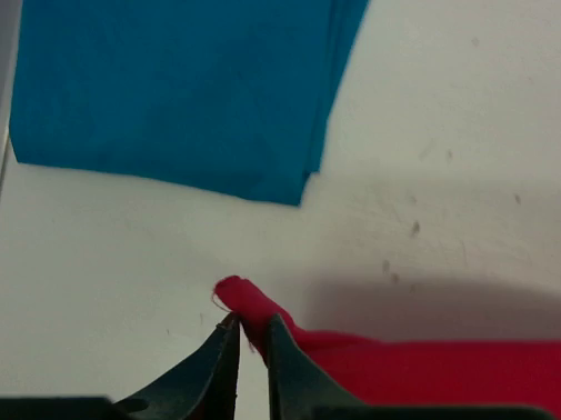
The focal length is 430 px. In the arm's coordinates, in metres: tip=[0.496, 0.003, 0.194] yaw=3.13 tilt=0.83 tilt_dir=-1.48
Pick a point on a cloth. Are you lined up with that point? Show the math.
Cloth: pixel (198, 93)
Going straight down, the gripper lands at: (286, 299)
Gap right in the picture ≈ -0.057 m
Gap up in the picture ≈ 0.138 m
Picture right, in the arm's axes = (cos(yaw), sin(yaw)) = (cos(3.13), sin(3.13)) = (-1.000, 0.012)
Picture up, in the arm's axes = (-sin(yaw), cos(yaw)) = (-0.012, -1.000)
Move = gap right × picture right + gap up × picture up = -0.057 × (-1.000, 0.012) + 0.138 × (-0.012, -1.000) = (0.055, -0.139) m
New position = tip + move = (0.496, 0.003) + (0.055, -0.139) = (0.551, -0.136) m
Distance to move = √(0.055² + (-0.139)²) = 0.149 m
Lined up (within 0.02 m)? 0.149 ≥ 0.02, so no
